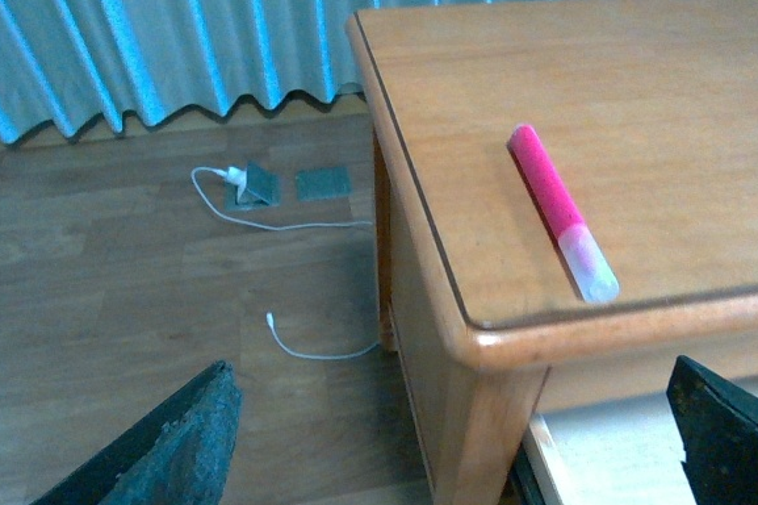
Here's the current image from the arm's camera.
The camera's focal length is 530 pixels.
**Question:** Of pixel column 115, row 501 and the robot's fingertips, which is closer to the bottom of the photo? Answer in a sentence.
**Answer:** Pixel column 115, row 501 is closer to the bottom edge than the robot's fingertips.

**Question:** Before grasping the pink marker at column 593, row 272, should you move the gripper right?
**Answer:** yes

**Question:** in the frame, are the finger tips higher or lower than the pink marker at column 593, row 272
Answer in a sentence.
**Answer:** In the frame, the finger tips appear lower than the pink marker at column 593, row 272.

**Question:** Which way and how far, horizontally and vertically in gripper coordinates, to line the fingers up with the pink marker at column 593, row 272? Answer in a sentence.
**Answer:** To line the gripper up with the pink marker at column 593, row 272 in its own frame, it should move 0.081 m right and 0.046 m down.

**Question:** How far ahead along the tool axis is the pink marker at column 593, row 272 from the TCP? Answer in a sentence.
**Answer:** The axial distance from the jaws to the pink marker at column 593, row 272 is 0.128 m.

